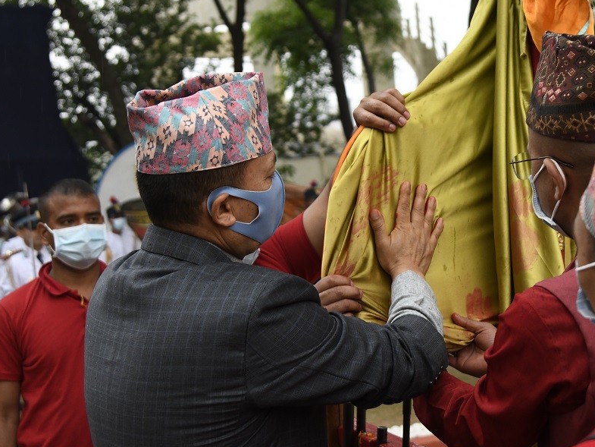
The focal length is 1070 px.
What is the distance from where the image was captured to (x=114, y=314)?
279cm

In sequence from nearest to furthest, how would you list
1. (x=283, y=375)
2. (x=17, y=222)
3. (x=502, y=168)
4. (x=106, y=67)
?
(x=283, y=375) → (x=502, y=168) → (x=17, y=222) → (x=106, y=67)

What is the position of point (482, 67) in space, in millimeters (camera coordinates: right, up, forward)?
(575, 486, 3289)

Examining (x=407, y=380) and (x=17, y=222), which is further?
(x=17, y=222)

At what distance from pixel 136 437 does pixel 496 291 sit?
3.95 ft

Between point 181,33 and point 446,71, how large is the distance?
20.9 meters

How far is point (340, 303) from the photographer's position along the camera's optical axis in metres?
3.01

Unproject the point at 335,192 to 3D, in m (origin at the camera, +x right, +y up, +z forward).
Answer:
(0.11, 0.09, 3.14)

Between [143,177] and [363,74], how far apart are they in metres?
28.2

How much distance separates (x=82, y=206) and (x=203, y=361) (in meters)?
2.34

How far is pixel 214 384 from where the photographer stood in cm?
258

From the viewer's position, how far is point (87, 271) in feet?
14.9

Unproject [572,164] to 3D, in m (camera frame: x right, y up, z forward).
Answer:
(0.68, 0.15, 2.62)

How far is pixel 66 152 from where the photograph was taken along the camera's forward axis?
58.0ft

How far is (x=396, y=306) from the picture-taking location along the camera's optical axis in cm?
281

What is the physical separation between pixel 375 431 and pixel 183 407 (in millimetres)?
1896

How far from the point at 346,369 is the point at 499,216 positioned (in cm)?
84

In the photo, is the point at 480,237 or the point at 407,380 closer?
the point at 407,380

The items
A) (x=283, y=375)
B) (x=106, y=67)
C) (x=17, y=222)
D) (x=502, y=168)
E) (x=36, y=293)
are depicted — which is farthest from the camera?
(x=106, y=67)

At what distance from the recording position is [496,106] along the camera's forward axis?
3.20 m

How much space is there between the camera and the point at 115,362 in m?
2.72

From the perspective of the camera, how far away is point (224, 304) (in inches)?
101
